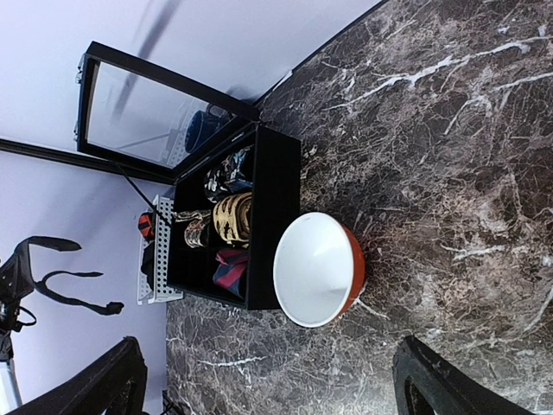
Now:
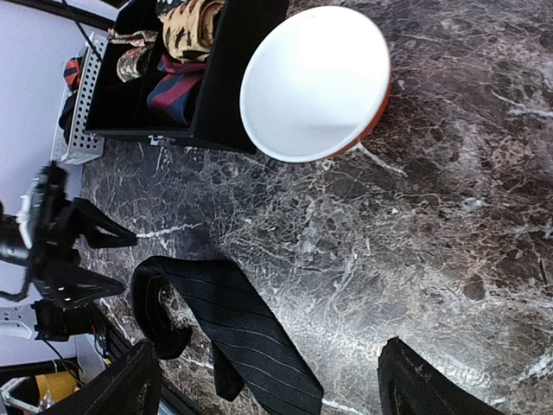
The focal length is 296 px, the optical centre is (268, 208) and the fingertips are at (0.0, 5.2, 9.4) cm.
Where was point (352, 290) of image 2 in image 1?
[365, 398]
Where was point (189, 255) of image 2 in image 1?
[260, 379]
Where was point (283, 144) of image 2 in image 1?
[306, 313]
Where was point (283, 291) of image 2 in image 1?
[324, 401]
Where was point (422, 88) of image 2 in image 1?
[393, 252]
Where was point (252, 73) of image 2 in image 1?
[279, 261]
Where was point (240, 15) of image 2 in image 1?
[263, 215]
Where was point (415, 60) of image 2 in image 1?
[387, 230]
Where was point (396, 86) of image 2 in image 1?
[376, 253]
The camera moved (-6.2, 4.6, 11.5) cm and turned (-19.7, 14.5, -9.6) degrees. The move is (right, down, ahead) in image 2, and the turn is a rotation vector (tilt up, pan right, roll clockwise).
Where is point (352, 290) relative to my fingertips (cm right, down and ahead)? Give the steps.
Same point in image 1: (365, 398)
Lens distortion: too large to triangulate
Estimated depth ≈ 21.3 cm
Right of the camera ≈ 6.4 cm
Down from the camera ≈ 6.3 cm
Offset = (right, down, depth) − fingertips = (6.4, 6.3, 21.3) − (0.0, 5.2, 9.4) = (6.4, 1.1, 11.9) cm
Between the fingers? no
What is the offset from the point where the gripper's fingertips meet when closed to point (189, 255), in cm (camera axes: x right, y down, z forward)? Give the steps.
Same point in image 1: (260, 379)
Lens distortion: too large to triangulate
Estimated depth ≈ 33.9 cm
Right of the camera ≈ -9.3 cm
Down from the camera ≈ 5.6 cm
Offset = (right, down, depth) − fingertips = (-9.3, 5.6, 33.9) − (0.0, 5.2, 9.4) = (-9.3, 0.4, 24.5) cm
Between the fingers? no
